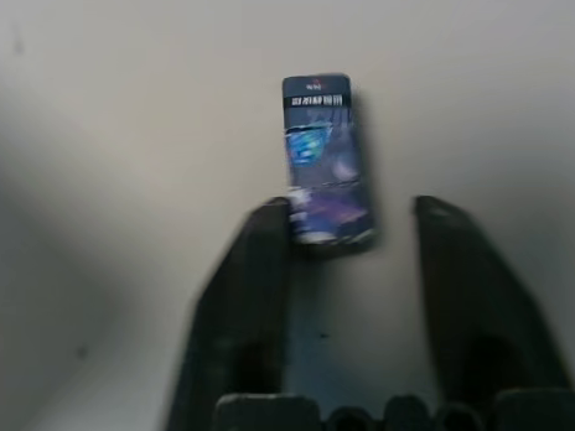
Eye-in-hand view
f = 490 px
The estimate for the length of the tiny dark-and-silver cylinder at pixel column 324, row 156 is 4.0 centimetres.
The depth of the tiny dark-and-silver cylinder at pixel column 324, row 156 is 10.2 centimetres.
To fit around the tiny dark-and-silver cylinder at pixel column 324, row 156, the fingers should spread 1.6 centimetres.
